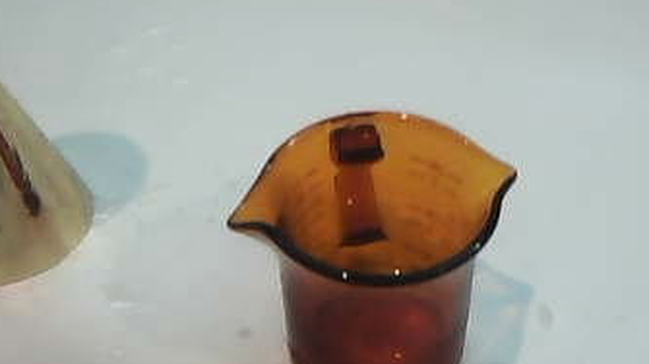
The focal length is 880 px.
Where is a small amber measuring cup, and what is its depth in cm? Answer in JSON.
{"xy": [376, 206], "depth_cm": 24.6}
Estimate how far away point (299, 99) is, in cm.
33.3
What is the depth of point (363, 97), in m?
0.335
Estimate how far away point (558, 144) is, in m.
0.317
